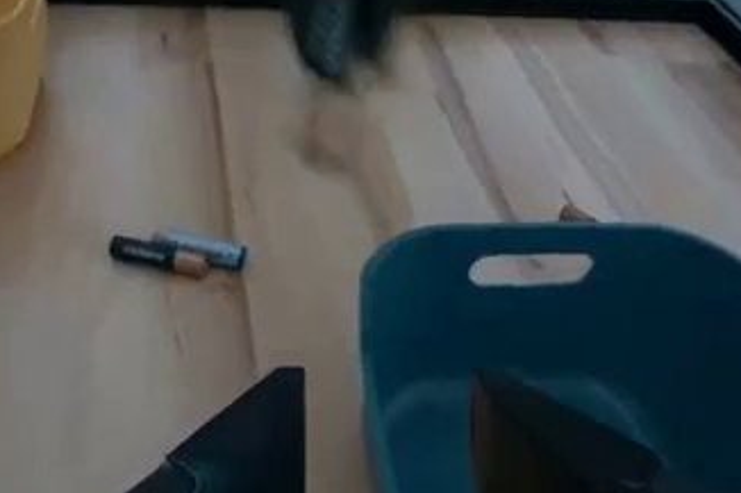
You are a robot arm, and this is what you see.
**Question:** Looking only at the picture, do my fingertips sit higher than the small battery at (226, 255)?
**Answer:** No.

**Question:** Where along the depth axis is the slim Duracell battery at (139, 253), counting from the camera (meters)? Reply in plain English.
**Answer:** Its depth is about 0.328 meters.

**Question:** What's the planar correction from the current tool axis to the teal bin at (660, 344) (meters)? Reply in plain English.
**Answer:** The alignment correction needed for the teal bin at (660, 344) in the gripper's frame is 0.123 meters to the right and 0.070 meters down.

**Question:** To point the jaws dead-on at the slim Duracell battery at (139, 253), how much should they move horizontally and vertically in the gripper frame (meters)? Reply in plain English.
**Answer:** Move 0.087 meters to the left and 0.052 meters down.

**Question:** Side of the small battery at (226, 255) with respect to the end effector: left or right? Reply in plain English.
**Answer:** Easy: left.

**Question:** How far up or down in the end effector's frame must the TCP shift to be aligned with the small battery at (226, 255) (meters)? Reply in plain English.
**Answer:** The gripper's vertical error to the small battery at (226, 255), expressed in its own frame, is 0.054 meters down.

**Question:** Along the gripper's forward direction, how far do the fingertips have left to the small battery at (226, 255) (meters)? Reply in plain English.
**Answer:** Approximately 0.218 meters.

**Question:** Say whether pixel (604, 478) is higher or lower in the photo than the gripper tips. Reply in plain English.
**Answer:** Pixel (604, 478) is lower in the photo.

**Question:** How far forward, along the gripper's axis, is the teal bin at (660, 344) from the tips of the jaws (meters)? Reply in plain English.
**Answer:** Looks like 0.161 meters.

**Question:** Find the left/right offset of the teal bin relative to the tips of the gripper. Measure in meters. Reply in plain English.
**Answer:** My estimate is 0.123 meters to the right.

